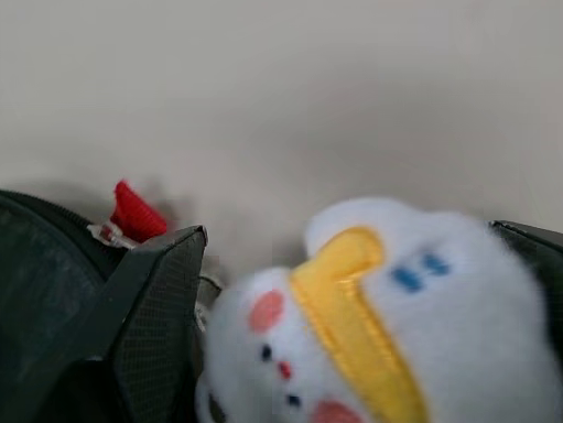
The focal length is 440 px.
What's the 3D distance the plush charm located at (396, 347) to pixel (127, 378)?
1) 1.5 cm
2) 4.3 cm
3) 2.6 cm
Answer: 2) 4.3 cm
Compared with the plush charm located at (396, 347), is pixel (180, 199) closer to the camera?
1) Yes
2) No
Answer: 2) No
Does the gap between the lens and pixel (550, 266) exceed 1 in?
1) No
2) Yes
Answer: 2) Yes
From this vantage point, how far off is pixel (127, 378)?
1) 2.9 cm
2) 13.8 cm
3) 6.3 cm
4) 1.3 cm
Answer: 3) 6.3 cm
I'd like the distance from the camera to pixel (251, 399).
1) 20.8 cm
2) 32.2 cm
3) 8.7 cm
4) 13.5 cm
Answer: 3) 8.7 cm
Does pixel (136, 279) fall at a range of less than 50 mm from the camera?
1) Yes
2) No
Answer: 2) No
